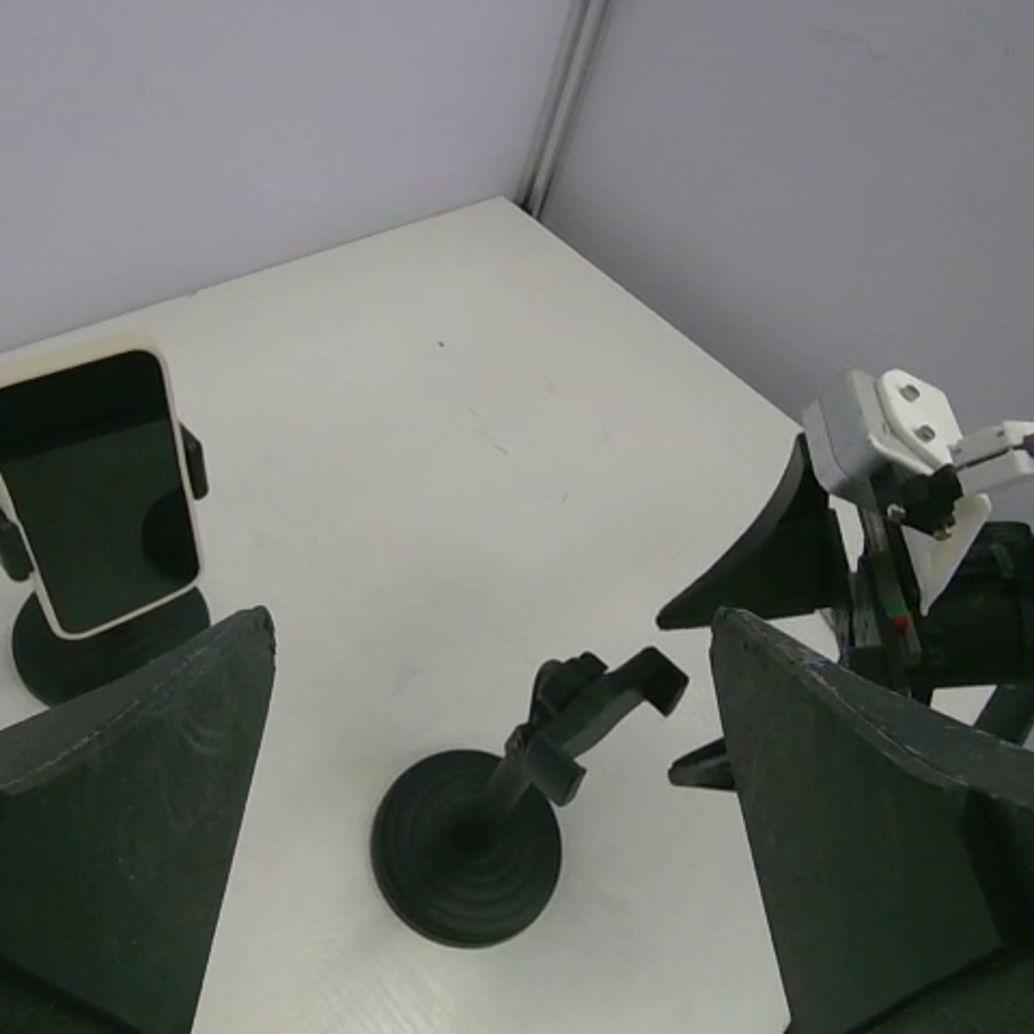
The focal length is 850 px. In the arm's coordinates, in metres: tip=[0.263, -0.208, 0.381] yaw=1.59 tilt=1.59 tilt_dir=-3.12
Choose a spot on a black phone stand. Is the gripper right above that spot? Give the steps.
Black phone stand: pixel (61, 668)
Going straight down, the gripper lands at: (318, 1029)
Gap right in the image ≈ -0.173 m
Gap up in the image ≈ 0.172 m
Image right, in the arm's axes = (cos(yaw), sin(yaw)) = (cos(1.59), sin(1.59)) = (-0.019, 1.000)
Image up, in the arm's axes = (-sin(yaw), cos(yaw)) = (-1.000, -0.019)
Move = gap right × image right + gap up × image up = -0.173 × (-0.019, 1.000) + 0.172 × (-1.000, -0.019) = (-0.169, -0.176) m
Target = tip + move = (0.263, -0.208) + (-0.169, -0.176) = (0.094, -0.384) m
Distance to move = √((-0.169)² + (-0.176)²) = 0.244 m
Lined up (within 0.02 m)? 0.244 ≥ 0.02, so no
